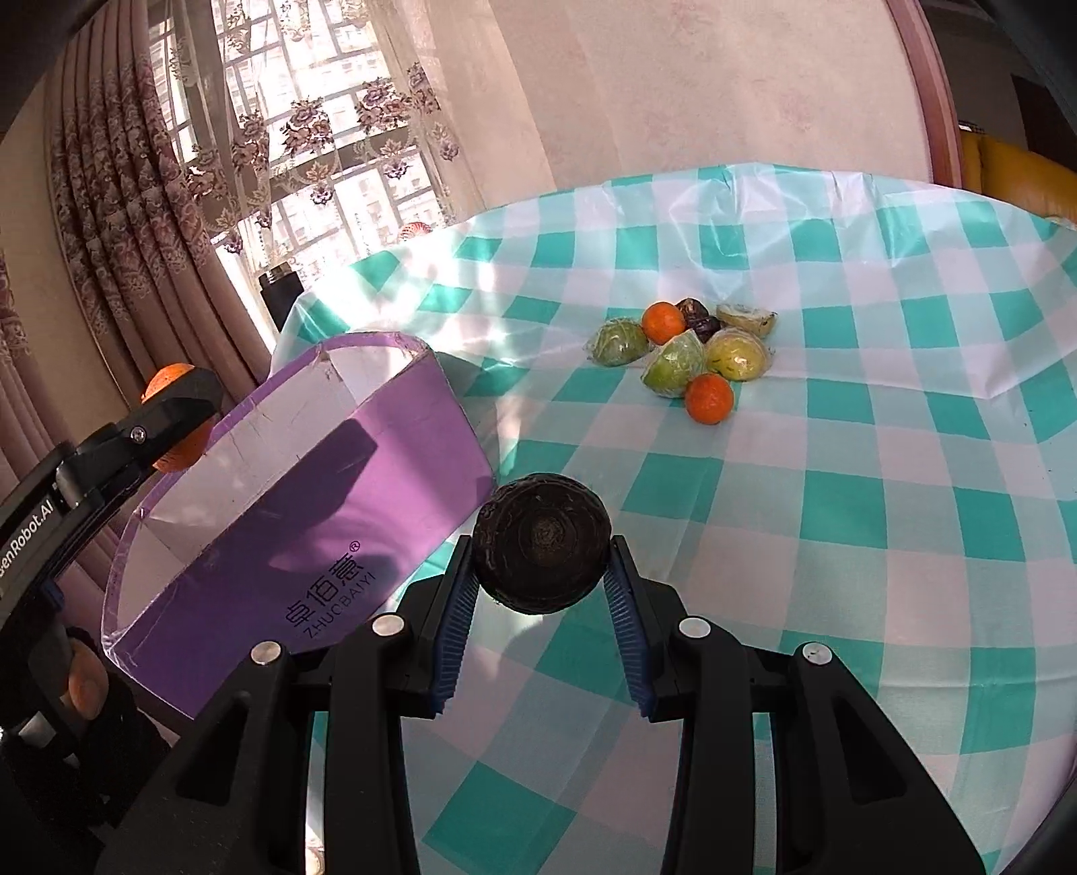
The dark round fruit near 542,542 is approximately 37 millimetres in width.
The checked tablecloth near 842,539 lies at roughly 182 millimetres from the camera.
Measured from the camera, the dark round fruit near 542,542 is 108 millimetres away.
